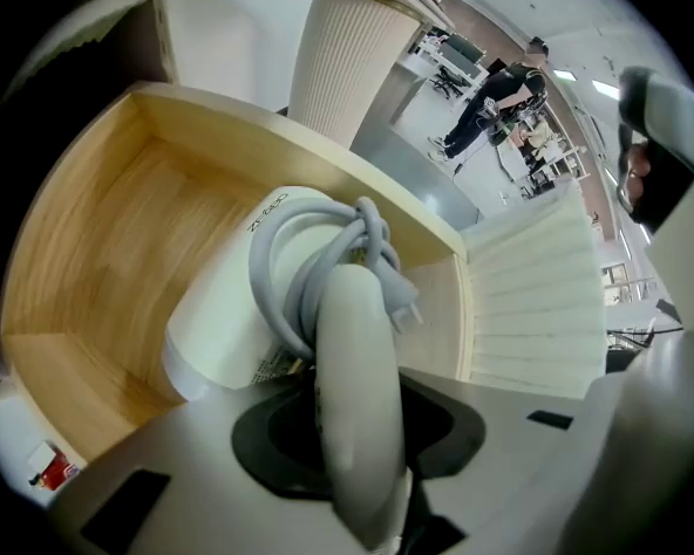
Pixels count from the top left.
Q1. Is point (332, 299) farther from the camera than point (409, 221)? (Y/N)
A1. N.

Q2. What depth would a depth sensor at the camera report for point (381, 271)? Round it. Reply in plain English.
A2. The distance from the camera to point (381, 271) is 9 cm.

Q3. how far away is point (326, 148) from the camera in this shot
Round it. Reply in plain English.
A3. The estimated depth of point (326, 148) from the camera is 8 cm.

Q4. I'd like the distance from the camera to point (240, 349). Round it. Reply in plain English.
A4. The camera is separated from point (240, 349) by 7 cm.

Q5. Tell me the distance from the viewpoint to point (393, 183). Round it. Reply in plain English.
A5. From where the picture was taken, point (393, 183) is about 9 cm away.

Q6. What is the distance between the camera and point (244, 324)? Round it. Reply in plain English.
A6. Along the camera's viewing axis, point (244, 324) is 7 cm out.

